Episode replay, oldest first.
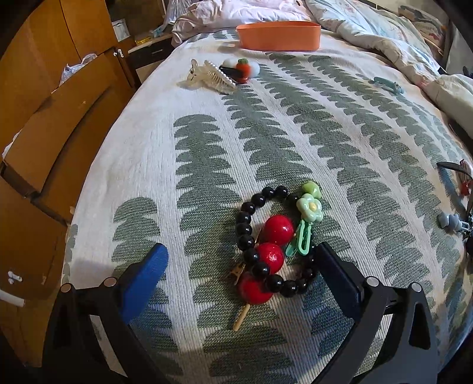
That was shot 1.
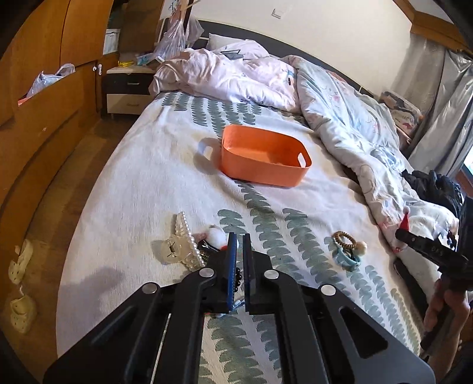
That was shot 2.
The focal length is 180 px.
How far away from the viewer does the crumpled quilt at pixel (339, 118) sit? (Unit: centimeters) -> 90.6 centimeters
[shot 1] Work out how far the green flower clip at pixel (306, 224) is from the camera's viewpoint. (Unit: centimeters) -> 10.5 centimeters
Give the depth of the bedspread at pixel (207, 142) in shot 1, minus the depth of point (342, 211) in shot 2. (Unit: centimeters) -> -22.9 centimeters
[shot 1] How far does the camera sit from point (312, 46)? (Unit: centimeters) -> 29.1 centimeters
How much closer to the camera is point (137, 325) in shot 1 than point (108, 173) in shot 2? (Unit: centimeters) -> 22.6 centimeters
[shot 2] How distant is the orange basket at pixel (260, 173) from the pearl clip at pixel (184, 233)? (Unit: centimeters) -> 20.0 centimeters
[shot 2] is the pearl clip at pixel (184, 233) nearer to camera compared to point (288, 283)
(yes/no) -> No
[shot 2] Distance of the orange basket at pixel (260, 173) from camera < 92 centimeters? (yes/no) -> Yes
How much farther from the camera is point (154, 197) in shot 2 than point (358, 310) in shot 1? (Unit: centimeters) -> 23.6 centimeters
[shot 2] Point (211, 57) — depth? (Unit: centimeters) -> 63.0 centimeters
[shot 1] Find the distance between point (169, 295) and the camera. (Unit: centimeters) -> 9.4 centimeters
